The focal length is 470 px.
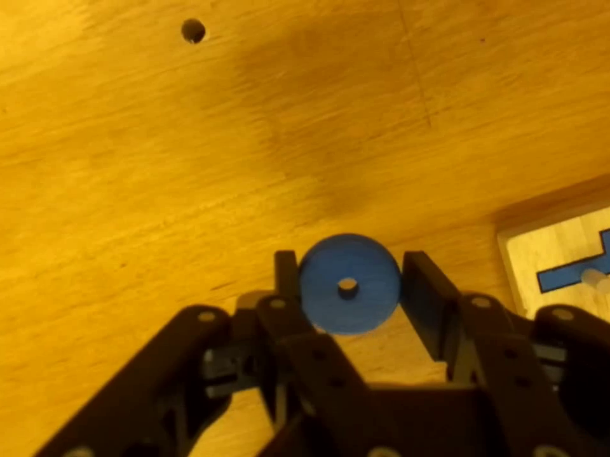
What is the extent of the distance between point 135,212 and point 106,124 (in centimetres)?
4.2

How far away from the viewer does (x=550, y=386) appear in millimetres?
91

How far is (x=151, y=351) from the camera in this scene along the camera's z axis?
10.1cm

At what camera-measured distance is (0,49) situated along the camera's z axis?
19.6 cm

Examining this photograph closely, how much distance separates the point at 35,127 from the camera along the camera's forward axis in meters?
0.204

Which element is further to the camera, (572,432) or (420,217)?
(420,217)

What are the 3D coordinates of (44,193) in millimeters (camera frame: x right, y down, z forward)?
(-123, -17, 211)

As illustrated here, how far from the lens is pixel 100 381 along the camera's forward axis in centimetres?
23.5

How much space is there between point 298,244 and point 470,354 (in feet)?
0.366

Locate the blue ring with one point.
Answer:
[347,252]

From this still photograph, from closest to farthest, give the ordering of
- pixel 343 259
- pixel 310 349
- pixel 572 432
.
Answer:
pixel 572 432, pixel 310 349, pixel 343 259

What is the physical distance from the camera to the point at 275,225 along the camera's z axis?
0.692 feet

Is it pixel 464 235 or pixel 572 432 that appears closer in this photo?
pixel 572 432

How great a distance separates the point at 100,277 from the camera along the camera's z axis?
0.221 m

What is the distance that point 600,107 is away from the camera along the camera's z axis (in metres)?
0.194

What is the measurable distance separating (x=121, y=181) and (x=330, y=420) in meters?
0.167

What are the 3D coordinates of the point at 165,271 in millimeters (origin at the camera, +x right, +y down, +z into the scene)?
(-67, 20, 218)

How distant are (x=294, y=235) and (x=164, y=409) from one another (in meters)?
0.131
